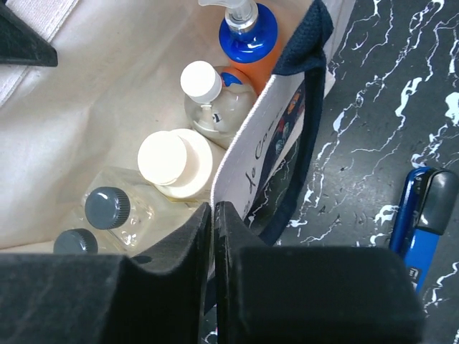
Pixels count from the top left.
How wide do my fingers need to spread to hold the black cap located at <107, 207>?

3.7 cm

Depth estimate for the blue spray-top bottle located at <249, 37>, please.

24.3 cm

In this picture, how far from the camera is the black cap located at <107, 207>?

22.6 cm

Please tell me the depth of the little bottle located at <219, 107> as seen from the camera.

26.4 cm

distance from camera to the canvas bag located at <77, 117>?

24.9 cm

